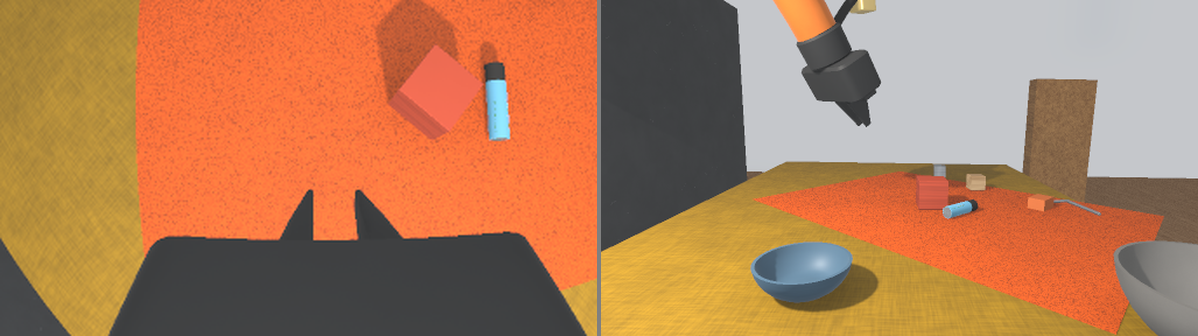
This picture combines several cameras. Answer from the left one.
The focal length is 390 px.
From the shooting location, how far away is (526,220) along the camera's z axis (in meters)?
0.292

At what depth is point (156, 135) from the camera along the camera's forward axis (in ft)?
1.037

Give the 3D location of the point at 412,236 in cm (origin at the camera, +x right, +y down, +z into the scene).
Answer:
(9.0, 5.5, 29.8)

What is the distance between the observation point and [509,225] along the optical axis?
0.293 metres

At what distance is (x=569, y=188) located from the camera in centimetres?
29.1

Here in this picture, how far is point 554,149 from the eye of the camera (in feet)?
0.966

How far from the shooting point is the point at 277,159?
0.308m

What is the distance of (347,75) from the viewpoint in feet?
1.017

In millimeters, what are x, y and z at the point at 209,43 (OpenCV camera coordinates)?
(-78, -109, 319)

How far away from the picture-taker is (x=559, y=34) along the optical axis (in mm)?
301

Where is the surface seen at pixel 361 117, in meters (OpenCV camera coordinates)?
(0.051, -0.041, 0.307)

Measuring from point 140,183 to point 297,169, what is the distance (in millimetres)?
136

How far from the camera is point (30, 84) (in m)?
0.330
